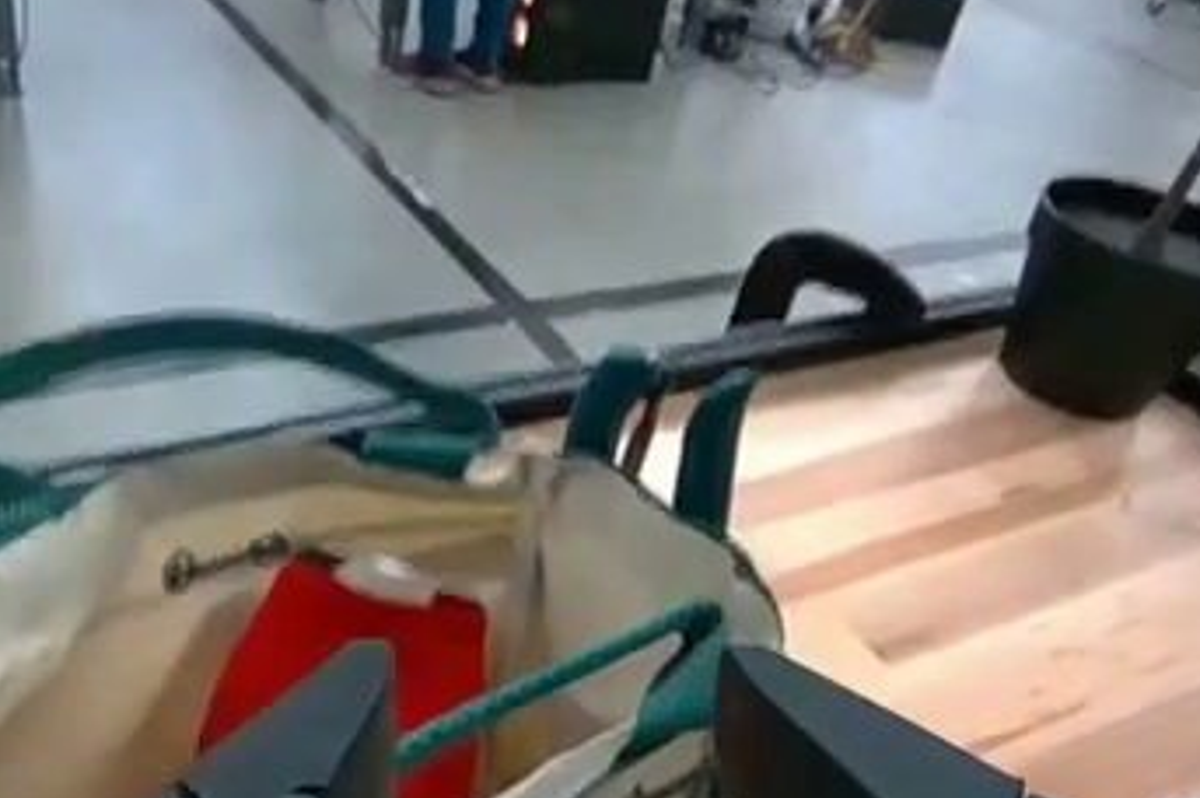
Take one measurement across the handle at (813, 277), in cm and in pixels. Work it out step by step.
Actual size ≈ 8.9 cm
Edges: (745, 280), (902, 274)
Size in pixels = √((902 − 745)² + (280 − 274)²) = 157 px
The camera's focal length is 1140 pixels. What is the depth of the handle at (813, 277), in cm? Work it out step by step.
Distance = focal length × actual size ÷ size in pixels = 1140 × 8.9 ÷ 157 = 64.6 cm
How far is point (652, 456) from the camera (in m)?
0.542
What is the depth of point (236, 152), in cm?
284.2
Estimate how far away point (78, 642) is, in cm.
25.1
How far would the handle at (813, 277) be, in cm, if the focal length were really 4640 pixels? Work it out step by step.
Distance = focal length × actual size ÷ size in pixels = 4640 × 8.9 ÷ 157 = 263.0 cm
